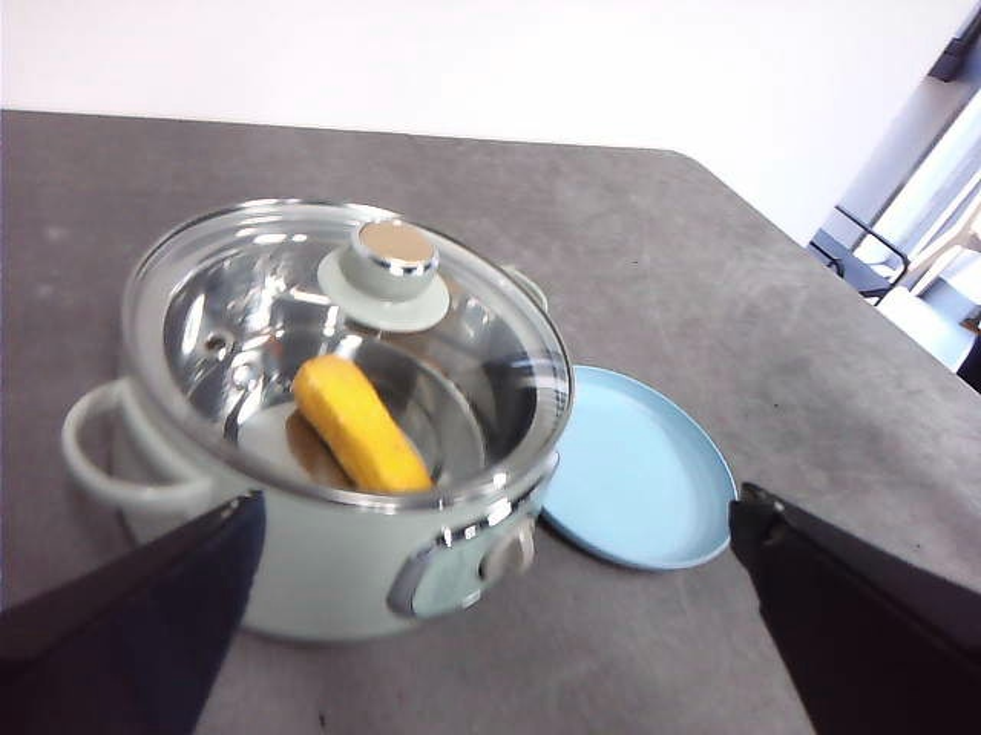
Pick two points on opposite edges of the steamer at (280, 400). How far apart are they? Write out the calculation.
True size: about 22.0 cm
Endpoints: (123, 329), (535, 516)
Size in the image = sqrt((535 - 123)^2 + (516 - 329)^2) = 452 px
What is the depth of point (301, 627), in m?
0.349
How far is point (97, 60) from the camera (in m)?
0.674
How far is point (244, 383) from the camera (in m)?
0.428
